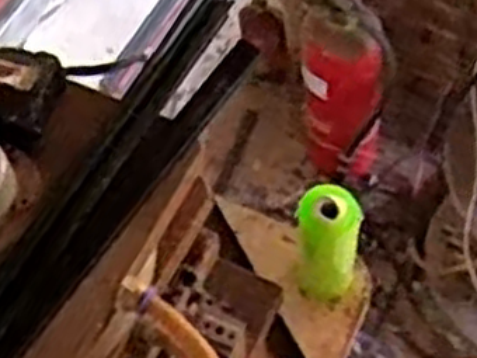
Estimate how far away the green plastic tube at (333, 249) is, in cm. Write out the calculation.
Opposite edges: (328, 183), (328, 302)
Physical size ~ 9.8 cm
Apparent size = 302 - 183 = 119 px
Focal length ~ 990 px
Distance from the camera = focal length * physical size / apparent size = 990 * 9.8 / 119 = 81.5 cm
